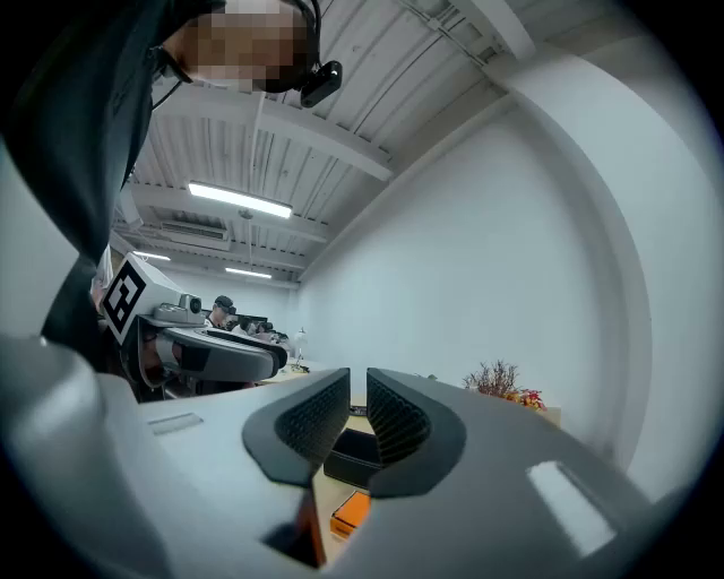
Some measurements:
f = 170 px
The surface at (398, 173) is at a depth of 1.4 metres.
Along the camera's viewing axis, the surface at (329, 174) is 1.9 metres out.
The direct distance between the surface at (329, 174) and the surface at (278, 323) works out to 4.0 metres.
The surface at (352, 329) appears at a camera distance of 2.1 metres.
